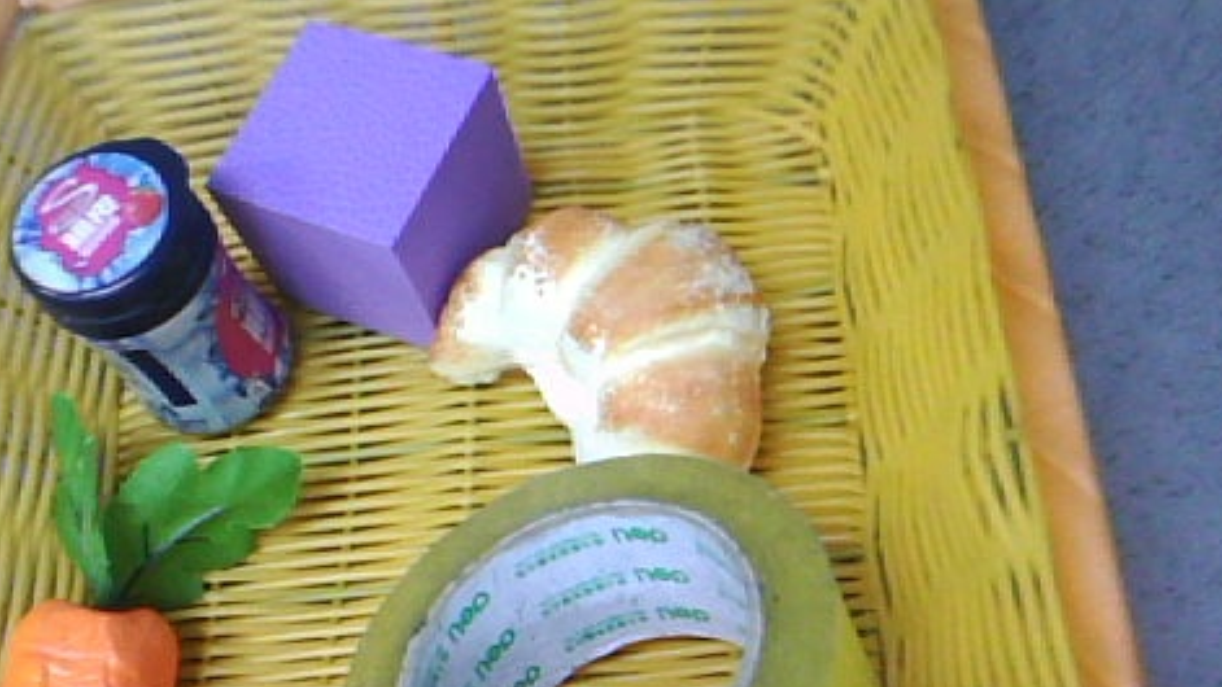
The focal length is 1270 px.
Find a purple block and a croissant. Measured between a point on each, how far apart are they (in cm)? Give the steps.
Purple block: at (372, 172), depth ≈ 33.3 cm
Croissant: at (631, 322), depth ≈ 32.2 cm
Difference in the image plane ≈ 7.8 cm
Depth difference = 33.3 − 32.2 = 1.1 cm
Straight-line distance = √(difference in the image plane² + depth difference²) = √(7.8² + 1.1²) = 7.9 cm
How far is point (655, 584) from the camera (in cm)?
30.7
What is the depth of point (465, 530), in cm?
30.7
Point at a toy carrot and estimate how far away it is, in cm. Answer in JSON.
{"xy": [89, 667], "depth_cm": 30.9}
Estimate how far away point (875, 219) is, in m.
0.353
